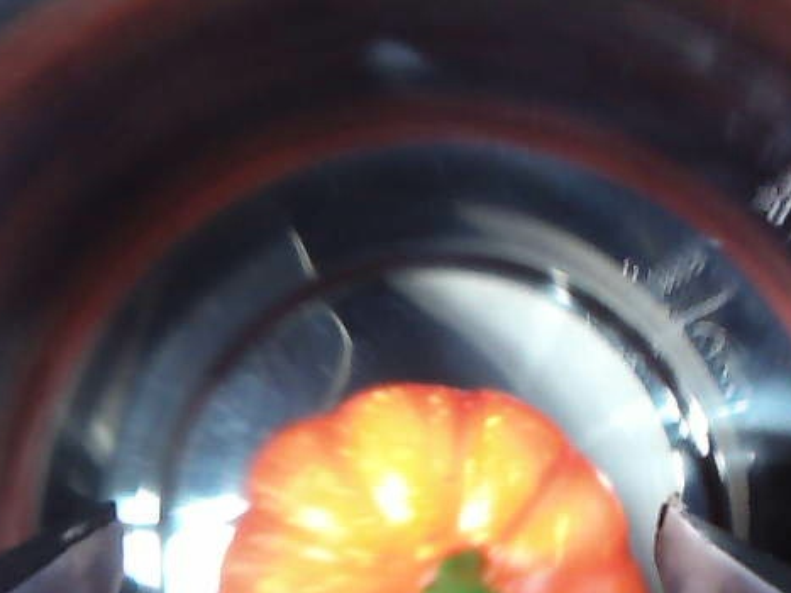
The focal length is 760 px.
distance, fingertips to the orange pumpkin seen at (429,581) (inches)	0.9
